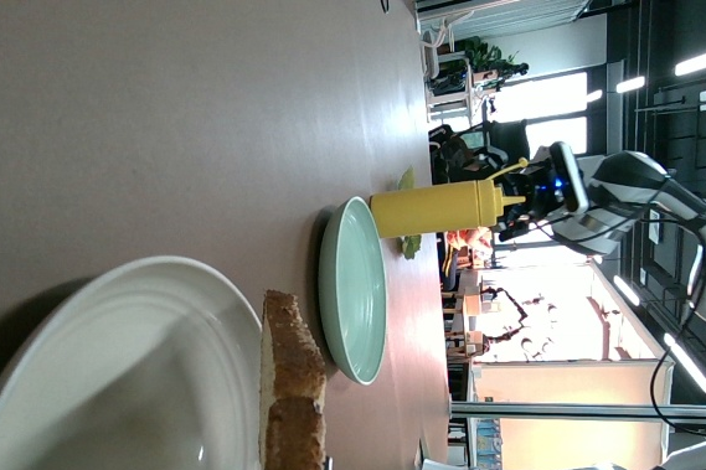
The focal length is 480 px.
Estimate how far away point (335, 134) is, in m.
0.55
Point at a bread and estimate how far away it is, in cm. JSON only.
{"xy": [293, 365], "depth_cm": 13.9}
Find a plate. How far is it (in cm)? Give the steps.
Pixel: (351, 257)
Opposite edges: (353, 199), (353, 380)
Size in pixels = 380 - 199 = 181 px
True size ≈ 19.5 cm
Depth = focal length · true size / size in pixels = 480 · 19.5 / 181 = 51.7 cm
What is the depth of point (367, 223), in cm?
58.4
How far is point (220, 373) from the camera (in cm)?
27.2
